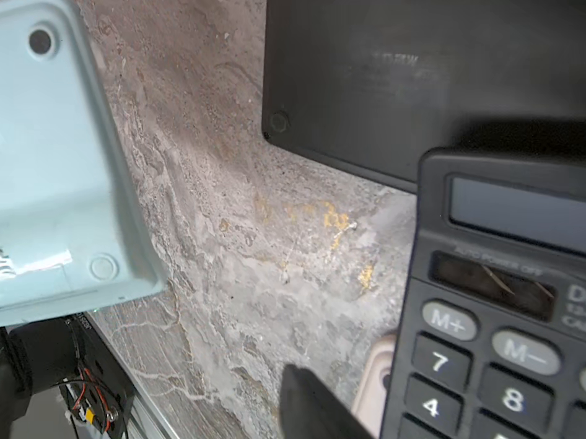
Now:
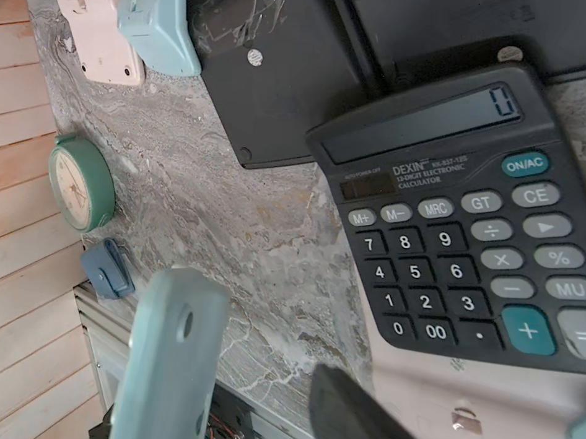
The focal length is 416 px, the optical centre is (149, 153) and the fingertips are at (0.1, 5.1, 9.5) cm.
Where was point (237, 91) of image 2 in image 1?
[322, 22]
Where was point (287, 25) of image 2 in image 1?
out of view
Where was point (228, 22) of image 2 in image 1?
out of view
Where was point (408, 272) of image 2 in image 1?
[488, 438]
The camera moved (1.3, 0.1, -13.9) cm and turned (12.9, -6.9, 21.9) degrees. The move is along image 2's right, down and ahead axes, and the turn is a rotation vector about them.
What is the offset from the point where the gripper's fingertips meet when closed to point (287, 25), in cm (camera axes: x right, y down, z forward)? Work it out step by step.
Match in image 1: out of view, so can't triangulate
Depth ≈ 27.2 cm
Right of the camera ≈ 9.1 cm
Down from the camera ≈ -7.8 cm
From the fingertips = (right, down, depth) - fingertips = (9.1, -7.8, 27.2) - (0.1, 5.1, 9.5) = (9.0, -12.9, 17.7) cm
Between the fingers? no
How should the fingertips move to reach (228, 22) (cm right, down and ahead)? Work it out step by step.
Match in image 1: out of view, so can't triangulate
Depth ≈ 30.1 cm
Right of the camera ≈ 5.7 cm
Down from the camera ≈ -8.8 cm
From the fingertips = (right, down, depth) - fingertips = (5.7, -8.8, 30.1) - (0.1, 5.1, 9.5) = (5.6, -13.9, 20.6) cm
Between the fingers? no
